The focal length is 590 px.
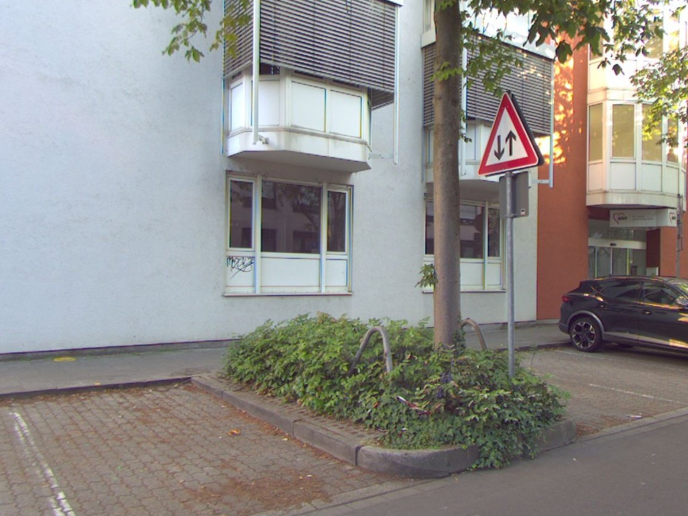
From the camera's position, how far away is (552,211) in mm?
16364

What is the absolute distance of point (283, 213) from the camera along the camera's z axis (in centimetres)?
1493

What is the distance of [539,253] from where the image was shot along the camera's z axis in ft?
52.6

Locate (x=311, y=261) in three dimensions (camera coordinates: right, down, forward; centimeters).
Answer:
(-64, 5, 1169)

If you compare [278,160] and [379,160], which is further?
[379,160]

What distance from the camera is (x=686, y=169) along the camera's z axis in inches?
861

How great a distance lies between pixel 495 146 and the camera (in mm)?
5651

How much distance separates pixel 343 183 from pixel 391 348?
21.5 feet

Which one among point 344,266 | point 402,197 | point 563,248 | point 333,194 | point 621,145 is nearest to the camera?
point 344,266

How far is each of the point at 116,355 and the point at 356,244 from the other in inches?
201

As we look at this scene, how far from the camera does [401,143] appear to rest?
504 inches

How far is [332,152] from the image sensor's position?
10.4m

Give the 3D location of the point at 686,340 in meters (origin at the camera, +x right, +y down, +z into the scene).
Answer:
(6.01, 1.39, 10.13)

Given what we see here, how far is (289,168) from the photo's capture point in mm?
11287

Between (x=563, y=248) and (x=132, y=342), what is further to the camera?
(x=563, y=248)

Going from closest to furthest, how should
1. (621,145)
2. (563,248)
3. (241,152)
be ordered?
(241,152)
(563,248)
(621,145)

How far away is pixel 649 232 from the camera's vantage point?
64.8 feet

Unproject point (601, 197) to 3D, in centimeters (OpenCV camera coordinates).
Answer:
(734, -165, 1665)

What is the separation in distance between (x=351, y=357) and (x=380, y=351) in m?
0.48

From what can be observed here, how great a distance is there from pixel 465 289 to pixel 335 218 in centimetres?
349

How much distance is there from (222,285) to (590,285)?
24.2 ft

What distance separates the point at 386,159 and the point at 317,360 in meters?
7.17

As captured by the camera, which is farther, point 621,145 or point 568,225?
point 621,145
